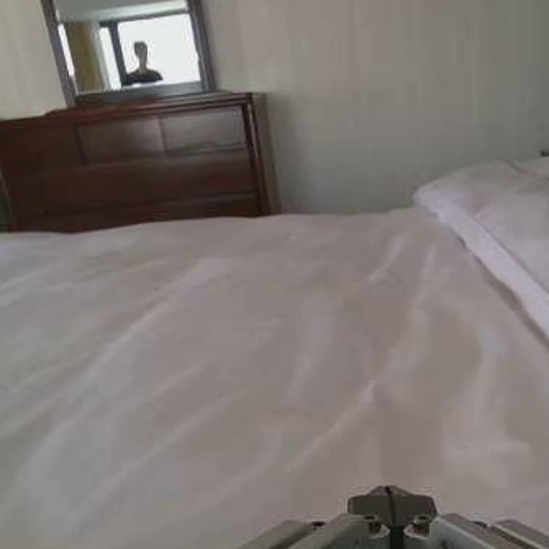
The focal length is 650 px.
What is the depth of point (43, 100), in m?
3.022
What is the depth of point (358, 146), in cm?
314.1
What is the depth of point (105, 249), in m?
1.073
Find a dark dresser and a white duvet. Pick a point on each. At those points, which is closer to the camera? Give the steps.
Dark dresser: pixel (89, 166), depth ≈ 269.4 cm
White duvet: pixel (77, 412), depth ≈ 50.7 cm
Depths: 50.7 < 269.4
Answer: white duvet
